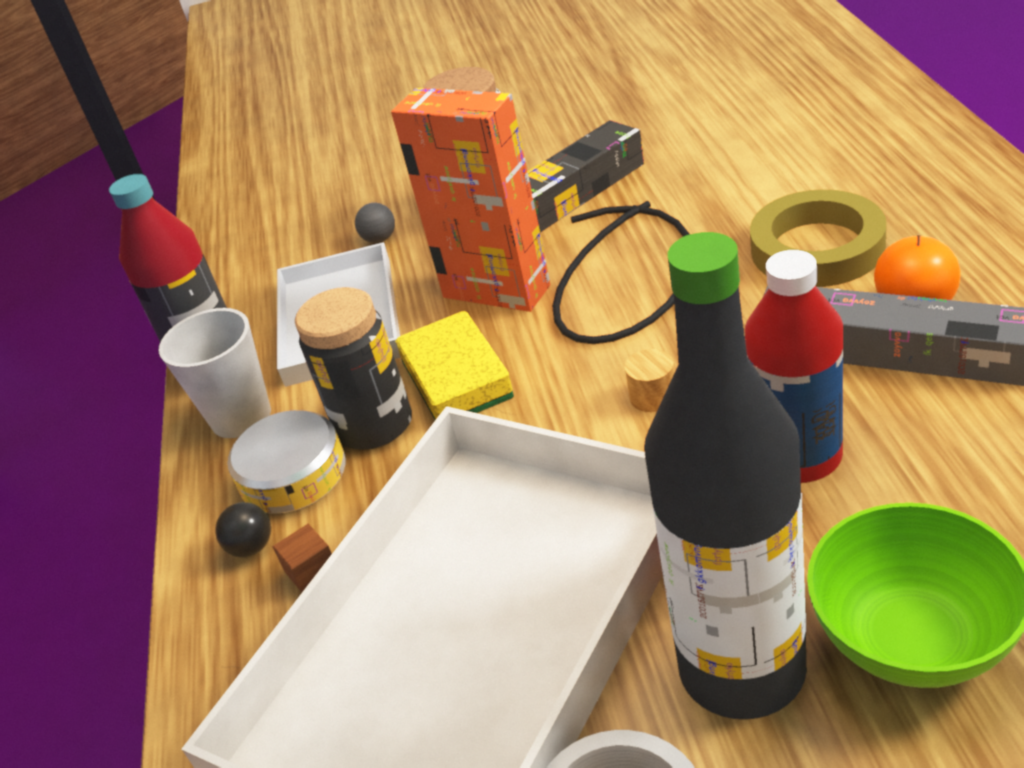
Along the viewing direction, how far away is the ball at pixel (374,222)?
approximately 1091 millimeters
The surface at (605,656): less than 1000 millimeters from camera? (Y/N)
Y
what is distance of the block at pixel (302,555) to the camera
approximately 773 millimeters
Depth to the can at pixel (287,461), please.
approximately 842 millimeters
